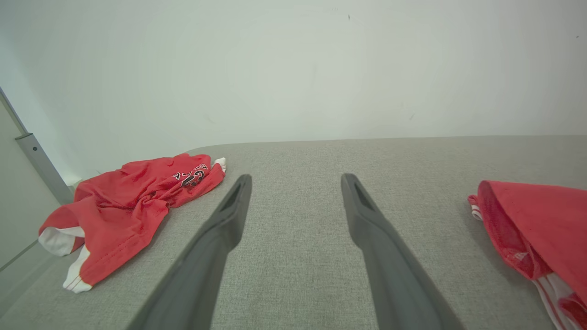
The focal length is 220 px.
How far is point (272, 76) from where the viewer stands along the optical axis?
0.599 metres

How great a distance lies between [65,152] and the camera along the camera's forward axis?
2.513ft

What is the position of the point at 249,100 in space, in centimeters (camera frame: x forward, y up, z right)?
(63.4, 21.2, -12.5)

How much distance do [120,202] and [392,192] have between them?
38.1 cm

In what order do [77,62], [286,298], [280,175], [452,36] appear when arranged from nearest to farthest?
1. [286,298]
2. [280,175]
3. [452,36]
4. [77,62]

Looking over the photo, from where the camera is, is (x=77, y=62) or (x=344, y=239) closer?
(x=344, y=239)

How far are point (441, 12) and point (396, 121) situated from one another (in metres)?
0.269

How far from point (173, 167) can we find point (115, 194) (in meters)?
0.097

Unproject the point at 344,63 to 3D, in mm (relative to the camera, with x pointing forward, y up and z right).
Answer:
(569, 287, 133)

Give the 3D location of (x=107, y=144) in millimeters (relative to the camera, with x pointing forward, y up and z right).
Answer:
(737, 104, -631)

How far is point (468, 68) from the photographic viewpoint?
0.549 m

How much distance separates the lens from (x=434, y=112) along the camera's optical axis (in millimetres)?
610

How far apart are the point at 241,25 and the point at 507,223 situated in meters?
0.637

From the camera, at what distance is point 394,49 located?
0.544 metres

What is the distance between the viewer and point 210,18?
1.786 ft

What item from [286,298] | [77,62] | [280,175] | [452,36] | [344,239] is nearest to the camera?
[286,298]

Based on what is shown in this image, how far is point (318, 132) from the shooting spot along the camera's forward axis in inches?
26.13

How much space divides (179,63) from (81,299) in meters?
0.589

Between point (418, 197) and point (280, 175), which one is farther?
point (280, 175)

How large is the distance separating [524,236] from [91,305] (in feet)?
1.348

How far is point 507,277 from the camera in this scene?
7.57 inches

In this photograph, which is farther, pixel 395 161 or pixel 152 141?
pixel 152 141

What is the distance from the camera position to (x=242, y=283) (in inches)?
8.48
